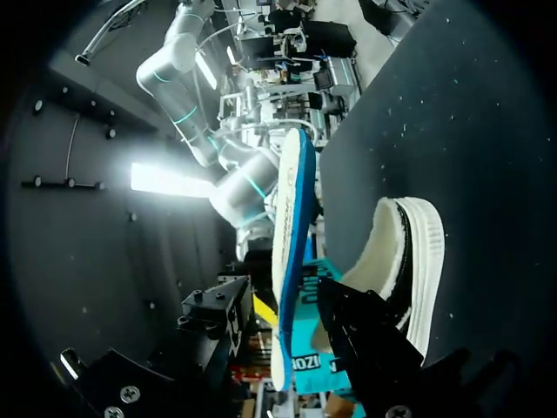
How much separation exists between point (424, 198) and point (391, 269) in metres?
0.085

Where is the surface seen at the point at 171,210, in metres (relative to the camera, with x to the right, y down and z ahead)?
(-2.128, -0.068, 3.055)

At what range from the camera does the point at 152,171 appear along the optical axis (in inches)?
73.81

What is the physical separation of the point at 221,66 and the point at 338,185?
17.552ft

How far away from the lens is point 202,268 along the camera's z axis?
406.9 cm

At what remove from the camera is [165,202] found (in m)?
2.856

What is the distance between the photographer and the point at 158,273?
2544 millimetres

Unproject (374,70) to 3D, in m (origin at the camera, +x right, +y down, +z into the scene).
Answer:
(0.798, -1.259, 1.092)

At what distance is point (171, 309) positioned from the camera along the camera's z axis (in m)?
2.669

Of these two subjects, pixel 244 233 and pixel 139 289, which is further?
pixel 139 289

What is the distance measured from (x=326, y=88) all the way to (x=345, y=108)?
1.269 ft

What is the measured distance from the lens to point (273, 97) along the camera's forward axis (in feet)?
6.211

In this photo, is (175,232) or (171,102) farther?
(175,232)

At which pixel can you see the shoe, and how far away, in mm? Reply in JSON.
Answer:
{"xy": [413, 252], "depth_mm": 128}

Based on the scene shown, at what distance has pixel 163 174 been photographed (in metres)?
2.099

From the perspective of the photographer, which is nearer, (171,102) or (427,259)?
(427,259)

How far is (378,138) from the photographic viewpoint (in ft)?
0.756

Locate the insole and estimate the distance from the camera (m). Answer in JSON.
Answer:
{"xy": [285, 261], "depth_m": 0.100}

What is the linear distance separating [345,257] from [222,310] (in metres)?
0.430
